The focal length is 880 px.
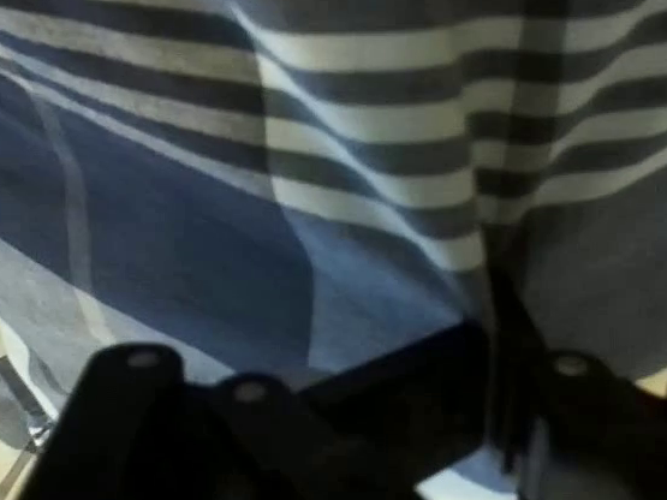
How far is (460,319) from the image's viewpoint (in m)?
0.15

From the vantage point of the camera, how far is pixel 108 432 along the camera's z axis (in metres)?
0.11

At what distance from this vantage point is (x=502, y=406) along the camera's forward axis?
120 millimetres

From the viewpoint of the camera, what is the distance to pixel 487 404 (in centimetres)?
12.1

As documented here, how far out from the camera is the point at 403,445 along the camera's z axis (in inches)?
5.11

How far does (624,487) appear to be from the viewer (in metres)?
0.10

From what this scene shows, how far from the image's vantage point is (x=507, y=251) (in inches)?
6.55

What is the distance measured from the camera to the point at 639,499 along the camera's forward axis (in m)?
0.10
